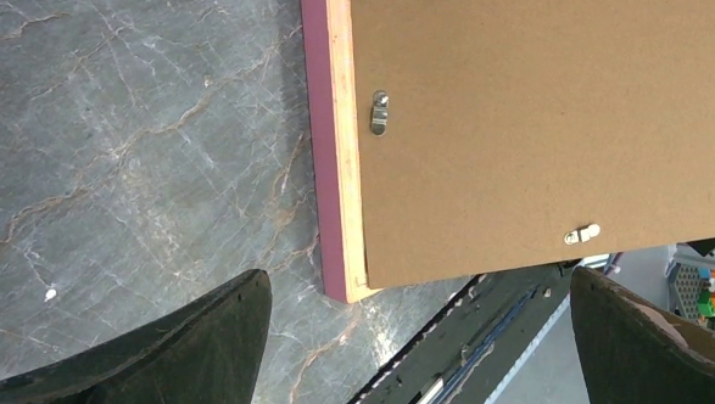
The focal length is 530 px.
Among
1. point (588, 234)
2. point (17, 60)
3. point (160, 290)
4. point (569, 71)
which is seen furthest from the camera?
point (588, 234)

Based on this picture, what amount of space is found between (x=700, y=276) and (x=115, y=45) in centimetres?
95.5

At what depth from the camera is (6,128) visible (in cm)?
19.9

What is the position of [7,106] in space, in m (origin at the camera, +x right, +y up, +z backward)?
(-0.120, 0.033, -0.198)

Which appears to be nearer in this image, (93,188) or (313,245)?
(93,188)

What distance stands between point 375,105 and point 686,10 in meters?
0.194

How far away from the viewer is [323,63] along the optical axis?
26.9cm

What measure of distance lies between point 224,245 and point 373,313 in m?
0.119

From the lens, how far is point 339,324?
1.056 ft

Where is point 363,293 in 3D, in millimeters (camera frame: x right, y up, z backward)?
(4, -53, -303)

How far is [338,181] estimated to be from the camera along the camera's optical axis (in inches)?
11.08

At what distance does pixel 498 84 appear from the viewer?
0.938ft

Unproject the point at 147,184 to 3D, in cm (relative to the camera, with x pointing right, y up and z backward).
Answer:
(-8.7, 0.7, -23.4)

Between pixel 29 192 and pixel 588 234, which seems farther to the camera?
pixel 588 234

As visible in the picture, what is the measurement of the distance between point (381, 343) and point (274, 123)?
0.166 meters

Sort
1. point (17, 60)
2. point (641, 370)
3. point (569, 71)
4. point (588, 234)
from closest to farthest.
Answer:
point (641, 370) → point (17, 60) → point (569, 71) → point (588, 234)

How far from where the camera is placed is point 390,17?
272 millimetres

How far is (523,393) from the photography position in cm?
50.1

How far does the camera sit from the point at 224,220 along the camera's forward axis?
261 mm

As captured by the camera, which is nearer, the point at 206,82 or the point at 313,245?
the point at 206,82

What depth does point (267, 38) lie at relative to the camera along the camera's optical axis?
0.262 m

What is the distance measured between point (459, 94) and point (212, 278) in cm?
15.9

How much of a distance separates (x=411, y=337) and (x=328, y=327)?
8.1cm
